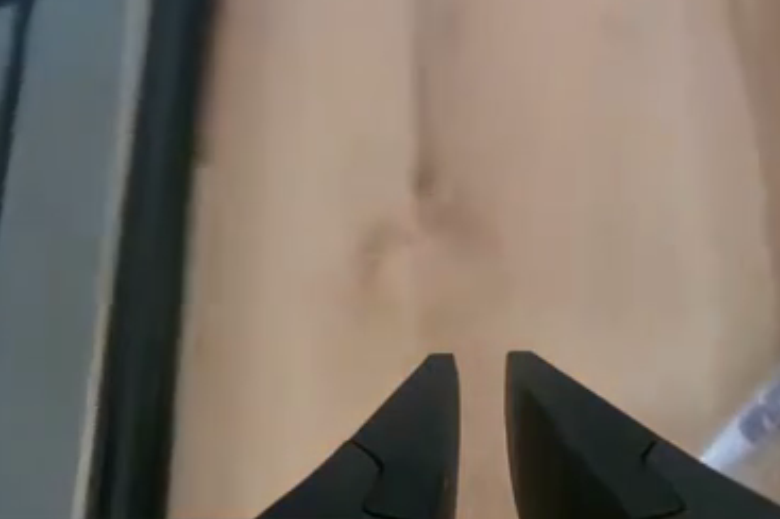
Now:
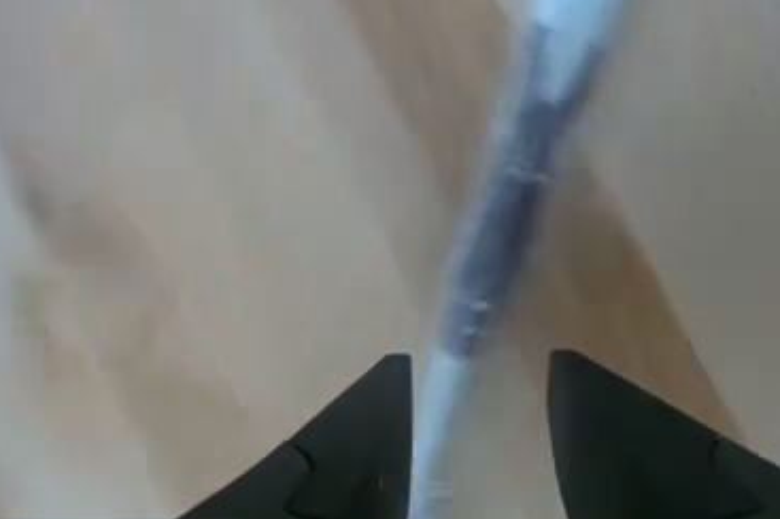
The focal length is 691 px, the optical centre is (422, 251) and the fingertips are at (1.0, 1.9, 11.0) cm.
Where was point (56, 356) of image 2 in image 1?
[376, 294]
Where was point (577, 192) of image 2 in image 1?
out of view
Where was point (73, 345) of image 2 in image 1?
[397, 292]
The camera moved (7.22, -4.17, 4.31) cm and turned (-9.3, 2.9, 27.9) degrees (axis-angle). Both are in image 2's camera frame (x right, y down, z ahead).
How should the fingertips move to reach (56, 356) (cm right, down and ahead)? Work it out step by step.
Match in image 1: (376, 294)
Lens distortion: small
With the camera's turn undone = (376, 294) rotated by (9.3, -2.9, -27.9) degrees = (341, 211)
Shift in x = 341 - 56 = 285 px
Pixels from centre = 341 - 422 = -81 px
Depth = (focal length × move right - pixels from centre × move ahead) / shift = (691 × 7.22 - (-81) × 4.31) / 285 = (4989.02 - (-349.11)) / 285 = 5338.13 / 285 = 18.7 cm
Right of the camera = (x - centre x) × depth / focal length = (56 - 422) × 18.7 / 691 = -9.9 cm
Down from the camera = (y - centre y) × depth / focal length = (356 - 251) × 18.7 / 691 = 2.8 cm
From the fingertips = (right, down, depth) - fingertips = (-9.9, 2.8, 18.7) - (1.0, 1.9, 11.0) = (-10.9, 0.9, 7.7) cm
Would closing now pinch that exact spot? no
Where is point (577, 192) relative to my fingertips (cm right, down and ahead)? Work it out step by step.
Match in image 1: out of view, so can't triangulate
Estimated depth ≈ 12.7 cm
Right of the camera = (x - centre x) × depth / focal length = (577 - 422) × 12.7 / 691 = 2.8 cm
Down from the camera = (y - centre y) × depth / focal length = (192 - 251) × 12.7 / 691 = -1.1 cm
From the fingertips = (right, down, depth) - fingertips = (2.8, -1.1, 12.7) - (1.0, 1.9, 11.0) = (1.8, -3.0, 1.7) cm
Would closing now pinch that exact spot? no
